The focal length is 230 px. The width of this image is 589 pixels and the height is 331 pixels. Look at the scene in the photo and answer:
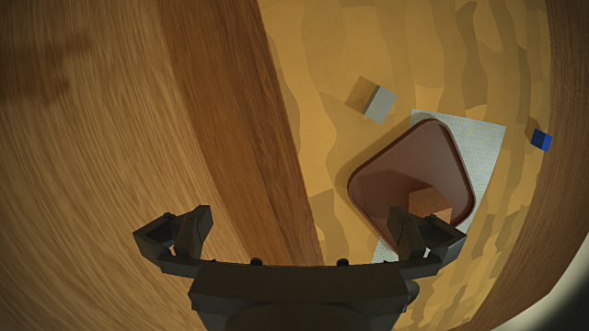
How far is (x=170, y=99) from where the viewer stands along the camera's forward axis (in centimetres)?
50.1

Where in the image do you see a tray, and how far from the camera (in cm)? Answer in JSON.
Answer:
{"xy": [412, 172], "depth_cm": 39.6}

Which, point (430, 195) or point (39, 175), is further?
point (430, 195)

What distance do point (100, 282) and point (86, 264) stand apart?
35 millimetres

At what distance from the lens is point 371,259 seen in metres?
0.502

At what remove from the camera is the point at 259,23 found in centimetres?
85.7

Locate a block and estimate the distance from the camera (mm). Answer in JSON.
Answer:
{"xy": [379, 104], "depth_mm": 331}

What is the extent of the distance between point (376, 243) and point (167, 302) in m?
0.454

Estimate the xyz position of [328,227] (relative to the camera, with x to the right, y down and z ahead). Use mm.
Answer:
(69, 127, 460)

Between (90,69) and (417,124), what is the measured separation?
1.843 ft

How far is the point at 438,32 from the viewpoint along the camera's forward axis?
0.945 feet

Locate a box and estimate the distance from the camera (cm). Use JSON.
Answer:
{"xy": [429, 204], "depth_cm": 36.7}

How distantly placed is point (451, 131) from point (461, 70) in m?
0.114

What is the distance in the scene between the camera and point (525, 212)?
44.3cm

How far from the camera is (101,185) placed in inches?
10.66

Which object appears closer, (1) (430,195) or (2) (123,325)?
(2) (123,325)

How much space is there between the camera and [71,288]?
16.7 cm

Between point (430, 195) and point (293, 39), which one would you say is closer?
point (293, 39)

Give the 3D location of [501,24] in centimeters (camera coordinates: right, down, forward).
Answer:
(39.5, -27.0, 25.8)

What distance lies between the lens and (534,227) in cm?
134.1
